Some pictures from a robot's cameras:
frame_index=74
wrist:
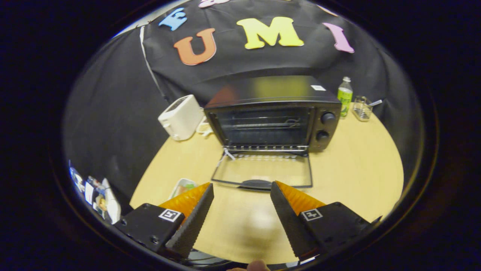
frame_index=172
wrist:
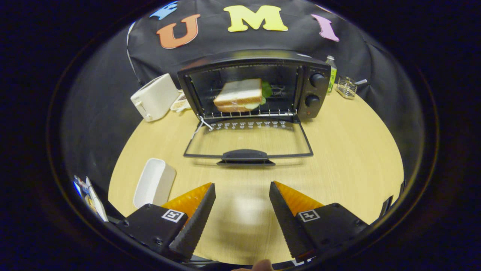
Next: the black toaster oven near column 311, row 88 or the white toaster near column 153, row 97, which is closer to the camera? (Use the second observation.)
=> black toaster oven
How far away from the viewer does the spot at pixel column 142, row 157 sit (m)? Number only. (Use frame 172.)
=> 0.298
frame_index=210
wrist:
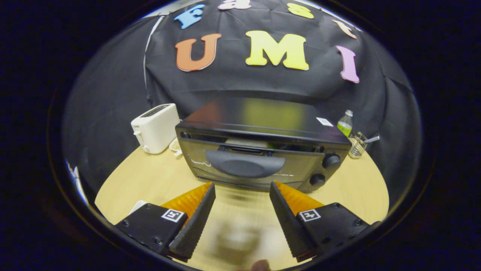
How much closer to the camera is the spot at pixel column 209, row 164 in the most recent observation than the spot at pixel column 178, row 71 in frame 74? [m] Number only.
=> 0.405
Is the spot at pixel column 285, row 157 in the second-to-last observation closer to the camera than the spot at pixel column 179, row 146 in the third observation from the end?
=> yes
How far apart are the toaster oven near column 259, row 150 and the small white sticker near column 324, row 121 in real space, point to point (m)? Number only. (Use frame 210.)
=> 0.178
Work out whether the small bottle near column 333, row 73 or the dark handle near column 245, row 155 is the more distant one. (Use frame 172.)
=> small bottle
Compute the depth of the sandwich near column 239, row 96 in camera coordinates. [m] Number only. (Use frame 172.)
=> 0.252
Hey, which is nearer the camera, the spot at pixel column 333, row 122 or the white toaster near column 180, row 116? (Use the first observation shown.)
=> spot at pixel column 333, row 122
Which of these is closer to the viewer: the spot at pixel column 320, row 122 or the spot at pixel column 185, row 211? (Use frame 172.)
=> spot at pixel column 185, row 211
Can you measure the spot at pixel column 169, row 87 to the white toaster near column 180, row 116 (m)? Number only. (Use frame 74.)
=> 0.539
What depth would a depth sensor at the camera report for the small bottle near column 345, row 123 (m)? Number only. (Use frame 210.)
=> 0.328
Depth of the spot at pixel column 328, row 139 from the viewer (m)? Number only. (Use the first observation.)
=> 0.287
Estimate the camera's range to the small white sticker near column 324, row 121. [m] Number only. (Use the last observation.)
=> 0.232
